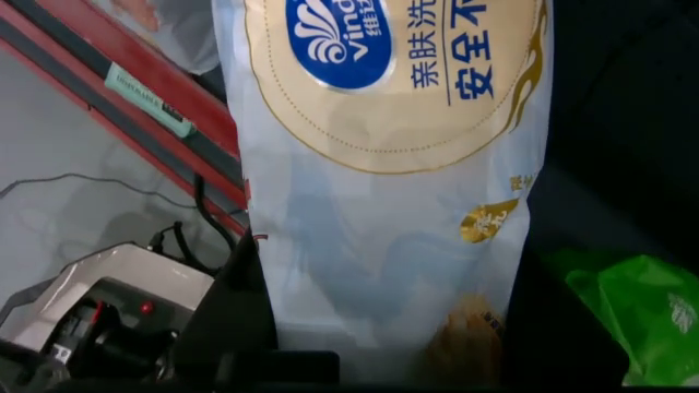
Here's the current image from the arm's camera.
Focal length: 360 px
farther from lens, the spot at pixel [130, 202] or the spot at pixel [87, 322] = The spot at pixel [130, 202]
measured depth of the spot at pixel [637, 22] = 31 cm
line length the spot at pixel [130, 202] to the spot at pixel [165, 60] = 99 cm
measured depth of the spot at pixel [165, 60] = 27 cm
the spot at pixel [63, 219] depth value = 108 cm
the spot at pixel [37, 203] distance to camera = 109 cm
